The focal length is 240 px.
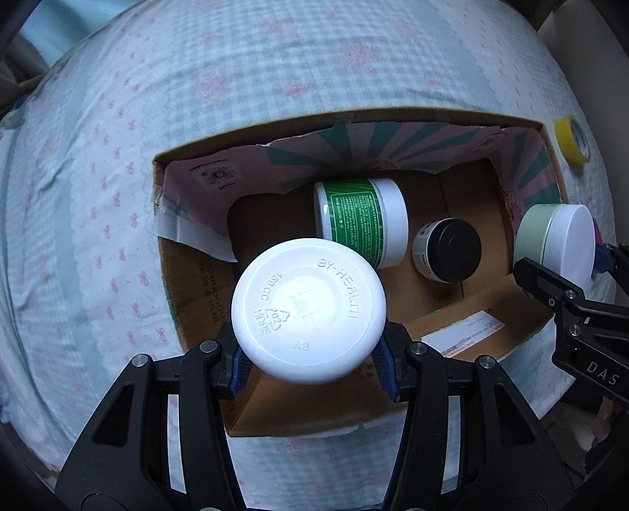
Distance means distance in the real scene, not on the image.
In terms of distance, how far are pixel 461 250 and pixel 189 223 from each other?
7.36 inches

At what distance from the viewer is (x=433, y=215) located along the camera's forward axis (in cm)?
20.2

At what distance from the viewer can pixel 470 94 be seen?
0.687ft

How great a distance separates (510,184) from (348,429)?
260mm

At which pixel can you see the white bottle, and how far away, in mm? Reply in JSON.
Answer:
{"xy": [309, 311], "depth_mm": 80}

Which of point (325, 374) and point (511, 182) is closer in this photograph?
point (325, 374)

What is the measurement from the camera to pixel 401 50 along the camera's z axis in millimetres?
206

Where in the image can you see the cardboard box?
(547, 130)

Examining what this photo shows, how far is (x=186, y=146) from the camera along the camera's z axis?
105 mm

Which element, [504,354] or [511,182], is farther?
[511,182]

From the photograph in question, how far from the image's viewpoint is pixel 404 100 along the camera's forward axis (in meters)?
0.205

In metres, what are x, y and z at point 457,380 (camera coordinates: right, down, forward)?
(0.049, 0.048, 0.062)

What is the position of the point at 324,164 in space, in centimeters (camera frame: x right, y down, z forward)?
(0.6, -5.2, 16.0)

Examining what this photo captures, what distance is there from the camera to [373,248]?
141 millimetres

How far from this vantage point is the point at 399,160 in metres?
0.173

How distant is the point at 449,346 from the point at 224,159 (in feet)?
0.611

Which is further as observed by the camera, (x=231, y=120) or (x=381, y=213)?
(x=231, y=120)

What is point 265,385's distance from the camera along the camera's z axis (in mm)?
149

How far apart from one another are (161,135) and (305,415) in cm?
26.7
